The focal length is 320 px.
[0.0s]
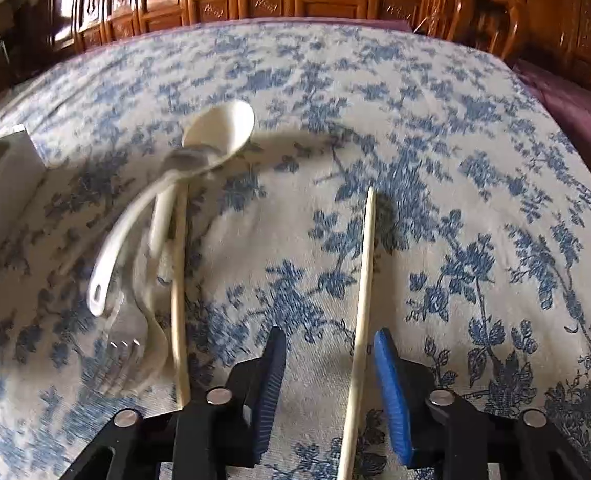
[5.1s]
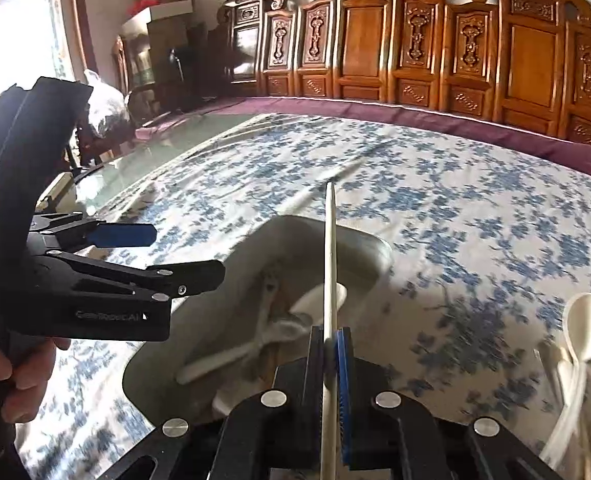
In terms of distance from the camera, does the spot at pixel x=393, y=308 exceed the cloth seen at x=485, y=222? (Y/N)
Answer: N.
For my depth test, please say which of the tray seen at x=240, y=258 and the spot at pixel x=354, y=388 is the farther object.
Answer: tray seen at x=240, y=258
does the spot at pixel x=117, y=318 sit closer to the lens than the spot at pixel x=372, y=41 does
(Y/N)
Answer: Y.
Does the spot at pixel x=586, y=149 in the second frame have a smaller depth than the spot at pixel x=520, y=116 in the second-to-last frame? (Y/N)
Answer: N.
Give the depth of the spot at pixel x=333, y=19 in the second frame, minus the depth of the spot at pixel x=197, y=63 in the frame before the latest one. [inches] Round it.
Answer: 32
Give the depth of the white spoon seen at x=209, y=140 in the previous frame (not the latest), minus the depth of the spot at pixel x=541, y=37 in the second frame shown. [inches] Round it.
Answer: -19
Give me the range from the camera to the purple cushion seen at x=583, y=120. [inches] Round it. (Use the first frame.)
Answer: 19
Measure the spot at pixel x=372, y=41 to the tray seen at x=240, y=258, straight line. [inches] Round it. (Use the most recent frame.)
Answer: 50
